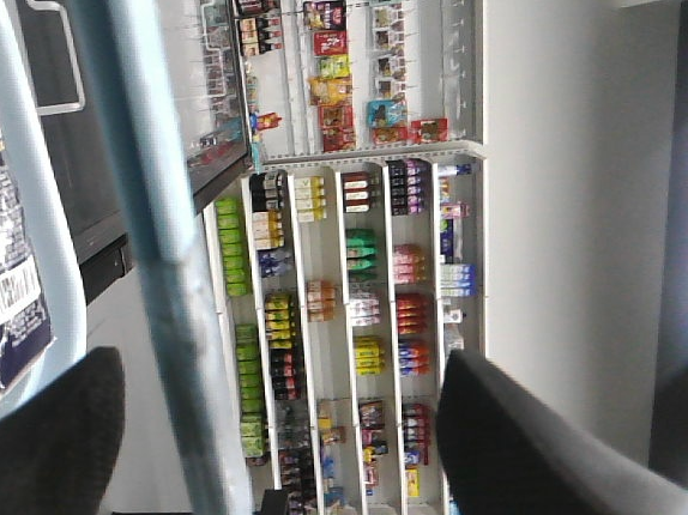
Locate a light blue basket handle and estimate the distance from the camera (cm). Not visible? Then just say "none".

(155, 218), 7.7 cm

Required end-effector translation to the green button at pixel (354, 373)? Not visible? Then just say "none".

none

